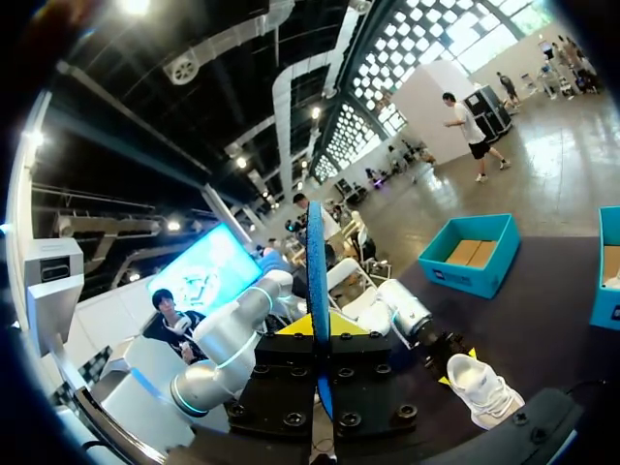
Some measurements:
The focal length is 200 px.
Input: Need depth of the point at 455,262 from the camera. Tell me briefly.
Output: Looks like 0.80 m.
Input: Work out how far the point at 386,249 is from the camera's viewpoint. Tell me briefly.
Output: About 3.61 m.
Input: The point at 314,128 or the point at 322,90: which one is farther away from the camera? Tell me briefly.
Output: The point at 314,128, it's more distant.
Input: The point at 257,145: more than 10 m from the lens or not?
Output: Nope.
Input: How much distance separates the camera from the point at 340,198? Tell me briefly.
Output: It's 7.34 m away.
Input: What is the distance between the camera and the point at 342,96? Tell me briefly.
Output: I'd estimate 6.36 m.
